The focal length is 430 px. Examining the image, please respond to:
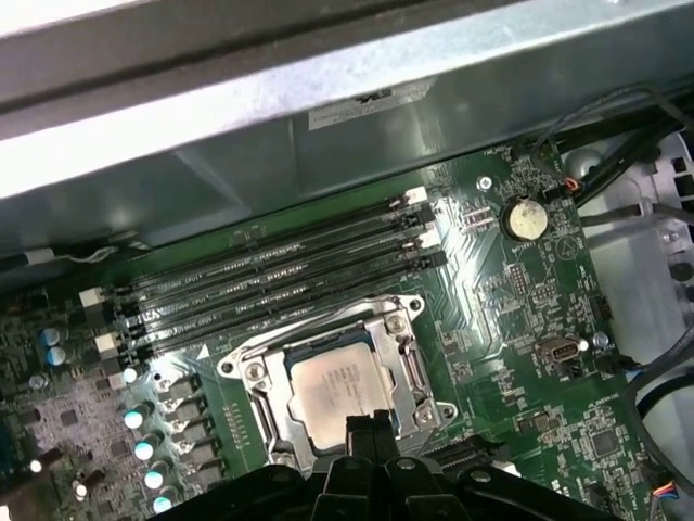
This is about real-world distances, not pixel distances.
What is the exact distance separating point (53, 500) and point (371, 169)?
206mm

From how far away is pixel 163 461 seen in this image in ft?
0.650

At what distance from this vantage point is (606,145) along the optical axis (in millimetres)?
239

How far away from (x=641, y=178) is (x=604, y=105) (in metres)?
0.058

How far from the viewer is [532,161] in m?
0.216

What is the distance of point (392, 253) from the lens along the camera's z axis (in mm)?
206

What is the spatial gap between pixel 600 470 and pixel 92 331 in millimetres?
255

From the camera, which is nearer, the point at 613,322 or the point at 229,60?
the point at 229,60

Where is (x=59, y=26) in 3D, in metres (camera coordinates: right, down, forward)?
(-0.035, -0.029, 0.053)

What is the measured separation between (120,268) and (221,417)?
0.273 feet

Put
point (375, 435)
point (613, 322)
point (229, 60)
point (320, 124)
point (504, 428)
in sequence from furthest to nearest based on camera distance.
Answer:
1. point (613, 322)
2. point (504, 428)
3. point (375, 435)
4. point (320, 124)
5. point (229, 60)

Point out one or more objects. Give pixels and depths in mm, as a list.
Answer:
- coin battery (526, 220): 211 mm
- cpu cover (411, 356): 204 mm
- case wall (326, 130): 111 mm

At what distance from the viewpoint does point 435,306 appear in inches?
8.35

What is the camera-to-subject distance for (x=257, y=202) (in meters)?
0.175

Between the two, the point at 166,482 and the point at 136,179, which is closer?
the point at 136,179

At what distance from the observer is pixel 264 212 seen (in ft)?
0.655

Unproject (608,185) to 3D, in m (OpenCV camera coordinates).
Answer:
(0.143, -0.043, 0.231)

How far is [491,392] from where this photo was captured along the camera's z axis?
0.215m
